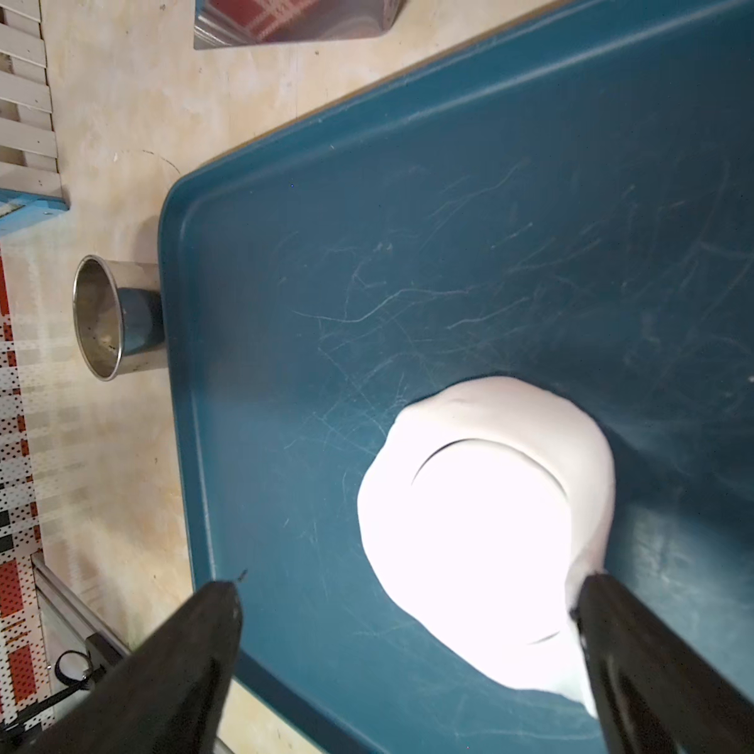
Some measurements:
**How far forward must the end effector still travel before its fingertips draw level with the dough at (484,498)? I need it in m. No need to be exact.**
0.05 meters.

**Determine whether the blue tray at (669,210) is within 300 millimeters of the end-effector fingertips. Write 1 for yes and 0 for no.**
1

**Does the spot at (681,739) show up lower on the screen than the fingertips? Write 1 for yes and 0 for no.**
1.

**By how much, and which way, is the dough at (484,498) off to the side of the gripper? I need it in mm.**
Maybe 27 millimeters to the right.

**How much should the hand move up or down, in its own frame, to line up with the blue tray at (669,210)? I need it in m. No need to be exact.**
It's 0.07 meters up in the gripper's frame.

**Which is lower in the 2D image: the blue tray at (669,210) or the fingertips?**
In the 2D image, the fingertips appear lower than the blue tray at (669,210).

